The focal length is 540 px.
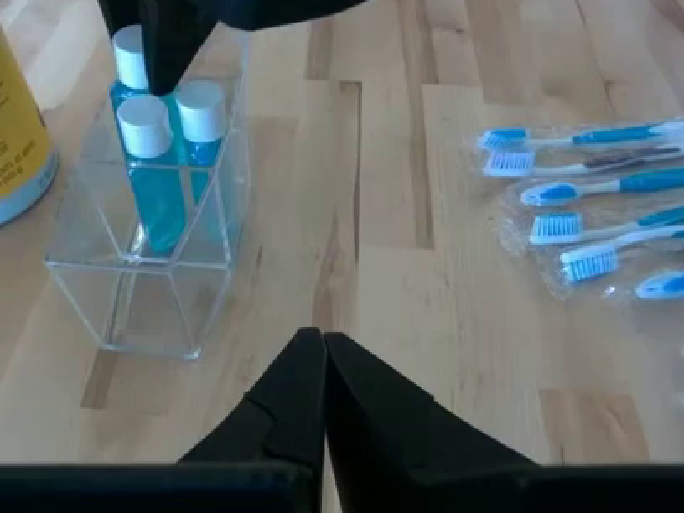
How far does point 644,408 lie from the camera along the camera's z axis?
10.70 inches

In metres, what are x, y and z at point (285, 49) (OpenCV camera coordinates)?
(-0.046, -0.166, 0.433)

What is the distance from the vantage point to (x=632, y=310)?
0.999 ft

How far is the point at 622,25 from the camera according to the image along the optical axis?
1.554 ft

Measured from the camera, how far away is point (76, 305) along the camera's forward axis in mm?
275

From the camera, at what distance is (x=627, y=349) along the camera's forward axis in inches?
11.44

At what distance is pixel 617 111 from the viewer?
40.6 centimetres

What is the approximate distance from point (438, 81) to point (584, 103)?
4.04 inches

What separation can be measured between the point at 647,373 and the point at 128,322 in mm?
262

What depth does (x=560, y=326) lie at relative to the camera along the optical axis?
296 millimetres

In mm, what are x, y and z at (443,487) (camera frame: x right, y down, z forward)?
(9, 21, 52)

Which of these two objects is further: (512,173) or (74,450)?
(512,173)

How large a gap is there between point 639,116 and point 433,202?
0.17 meters

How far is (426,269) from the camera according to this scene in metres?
0.31

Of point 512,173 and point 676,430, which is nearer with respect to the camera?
point 676,430

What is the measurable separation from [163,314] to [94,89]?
214mm

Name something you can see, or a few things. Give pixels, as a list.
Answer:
- clear toothbrushing station (143,270)
